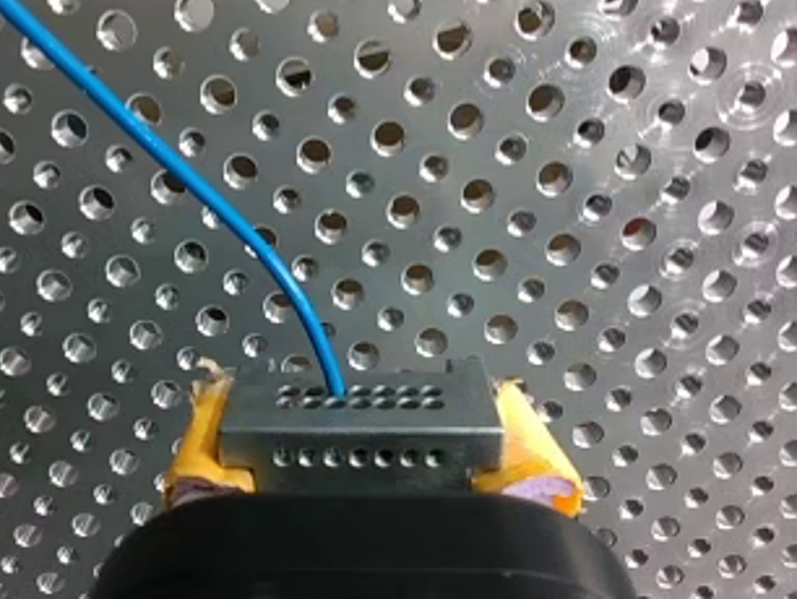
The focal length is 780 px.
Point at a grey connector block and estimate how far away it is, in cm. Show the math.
Position in the image: (402, 436)
Edge pixels: (219, 437), (498, 423)
Span in pixels = √((498 − 219)² + (437 − 423)²) = 279 px
Real span ≈ 4.2 cm
Depth = focal length × real span ÷ span in pixels = 780 × 4.2 ÷ 279 = 11.7 cm
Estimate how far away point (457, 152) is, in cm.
20.2
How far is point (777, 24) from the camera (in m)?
0.190
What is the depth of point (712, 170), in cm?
20.4
